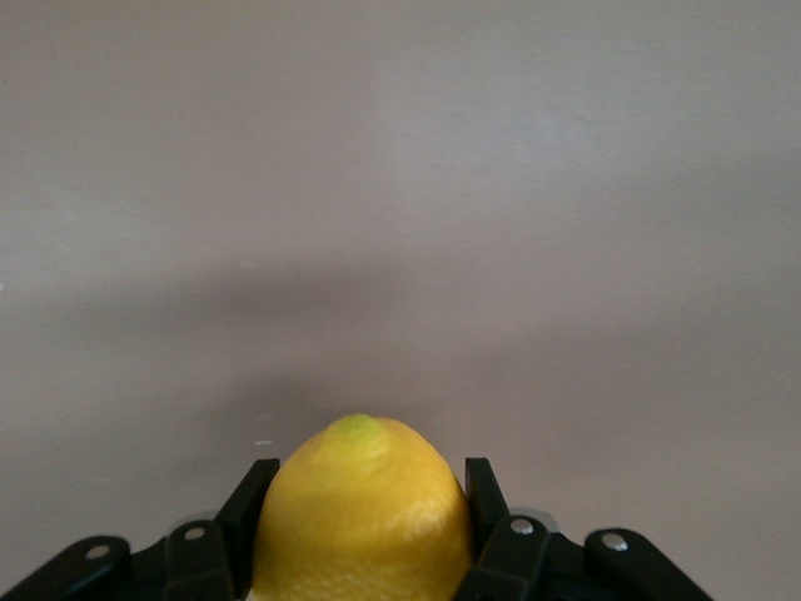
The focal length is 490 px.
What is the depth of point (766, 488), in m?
0.282
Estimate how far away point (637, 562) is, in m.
0.097
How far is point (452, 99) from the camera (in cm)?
23.9
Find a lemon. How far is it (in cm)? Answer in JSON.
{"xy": [366, 520], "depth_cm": 11.8}
